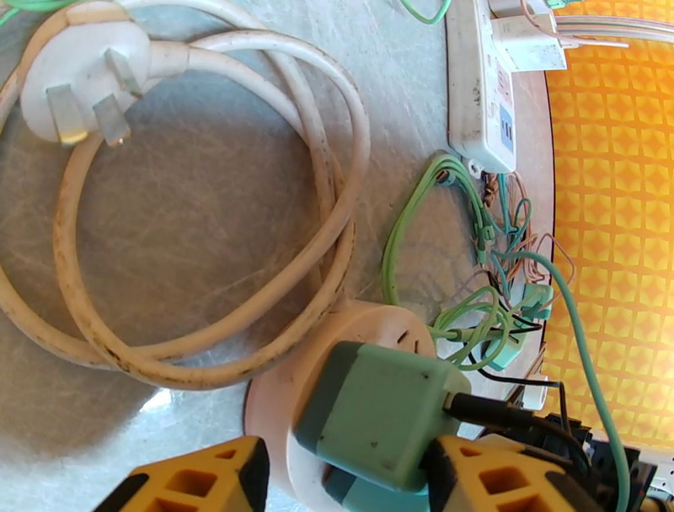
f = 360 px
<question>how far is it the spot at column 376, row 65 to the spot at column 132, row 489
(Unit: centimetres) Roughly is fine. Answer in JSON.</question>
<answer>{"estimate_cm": 20}</answer>
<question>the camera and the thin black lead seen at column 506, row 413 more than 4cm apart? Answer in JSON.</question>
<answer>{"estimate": true}</answer>
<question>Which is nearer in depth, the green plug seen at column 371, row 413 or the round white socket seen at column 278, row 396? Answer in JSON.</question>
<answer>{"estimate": "green plug"}</answer>
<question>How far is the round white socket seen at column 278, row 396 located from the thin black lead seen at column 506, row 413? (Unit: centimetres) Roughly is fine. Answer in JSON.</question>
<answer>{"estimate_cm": 8}</answer>
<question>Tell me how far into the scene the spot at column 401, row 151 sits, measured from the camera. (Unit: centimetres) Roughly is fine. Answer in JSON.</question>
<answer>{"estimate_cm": 19}</answer>
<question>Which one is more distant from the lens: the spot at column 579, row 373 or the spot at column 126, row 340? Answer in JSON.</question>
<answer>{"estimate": "spot at column 579, row 373"}</answer>
